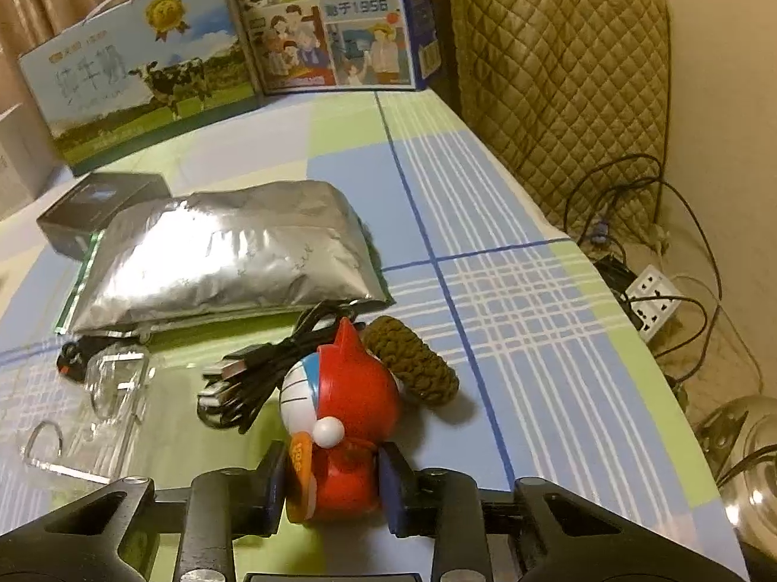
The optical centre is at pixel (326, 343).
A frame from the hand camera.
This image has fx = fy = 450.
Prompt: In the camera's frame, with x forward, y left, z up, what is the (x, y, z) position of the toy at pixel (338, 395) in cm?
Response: (13.6, -0.2, -1.5)

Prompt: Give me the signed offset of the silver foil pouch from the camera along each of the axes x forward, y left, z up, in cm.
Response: (23.2, 3.1, 5.3)

